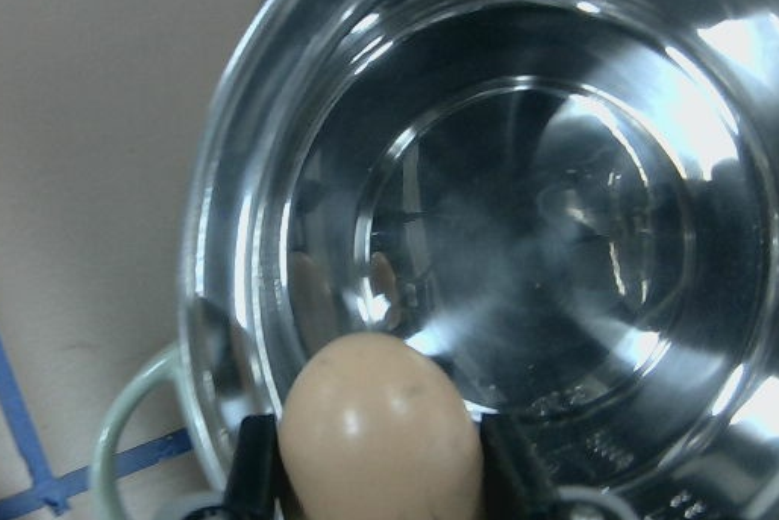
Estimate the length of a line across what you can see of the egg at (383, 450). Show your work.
Physical size ≈ 4.0 cm
Opposite edges: (281, 450), (481, 450)
Size in the image = 481 - 281 = 200 px
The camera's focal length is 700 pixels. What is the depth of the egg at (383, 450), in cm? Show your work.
Distance from the camera = focal length × physical size / size in the image = 700 × 4.0 / 200 = 14.0 cm
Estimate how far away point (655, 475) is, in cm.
25.8
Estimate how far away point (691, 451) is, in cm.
25.8
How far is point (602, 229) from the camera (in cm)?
27.3
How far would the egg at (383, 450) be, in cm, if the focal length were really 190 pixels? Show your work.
Distance from the camera = focal length × physical size / size in the image = 190 × 4.0 / 200 = 3.8 cm
